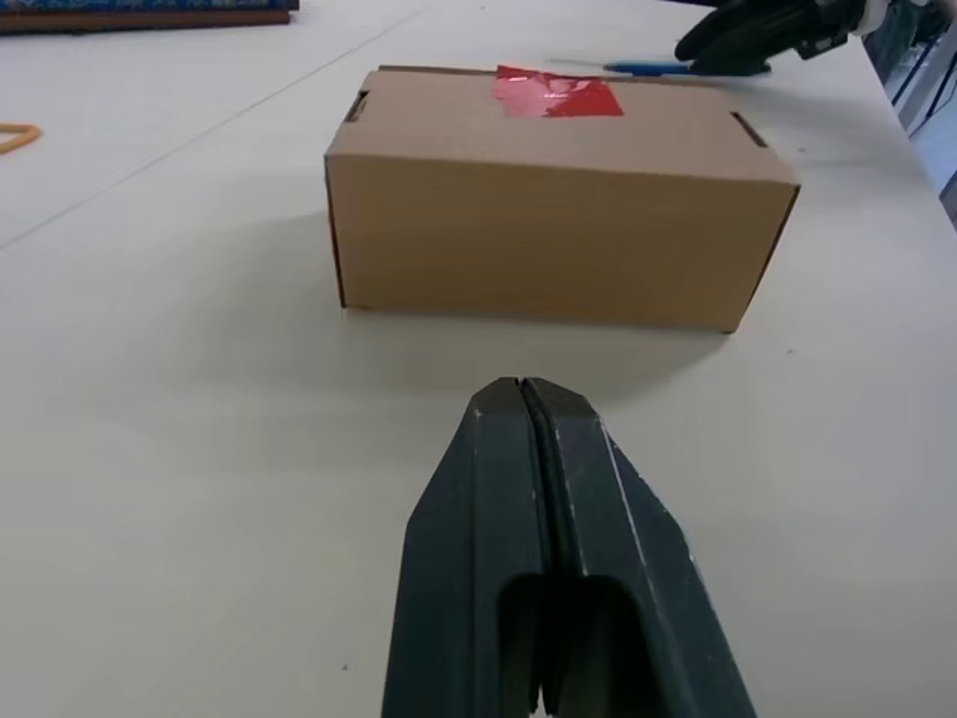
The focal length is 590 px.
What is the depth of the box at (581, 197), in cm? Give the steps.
Real size ≈ 15.1 cm
Opposite edges: (327, 182), (789, 211)
Size in the image = √((789 − 327)² + (211 − 182)²) = 463 px
Distance from the camera = focal length × real size ÷ size in the image = 590 × 15.1 ÷ 463 = 19.2 cm
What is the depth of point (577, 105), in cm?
23.2
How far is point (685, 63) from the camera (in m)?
0.445
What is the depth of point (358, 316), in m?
0.220
